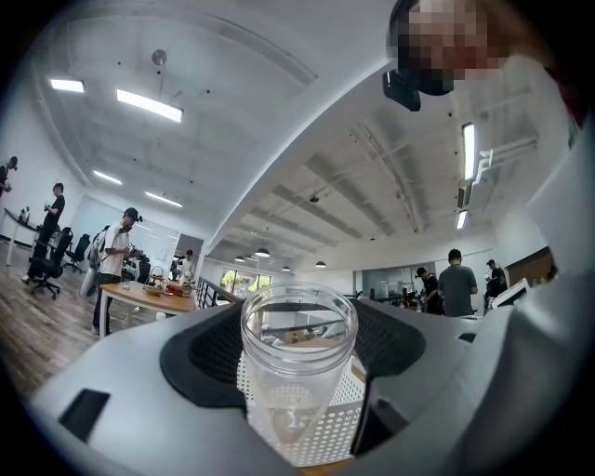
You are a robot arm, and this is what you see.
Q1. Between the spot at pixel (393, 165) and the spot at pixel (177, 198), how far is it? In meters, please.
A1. 6.93

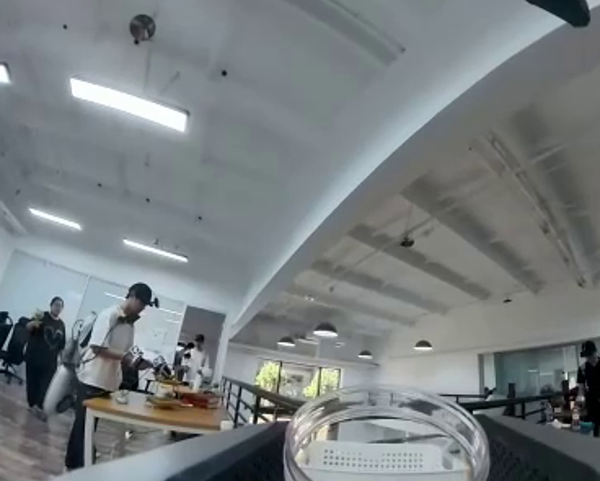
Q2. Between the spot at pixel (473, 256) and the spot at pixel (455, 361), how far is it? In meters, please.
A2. 3.52

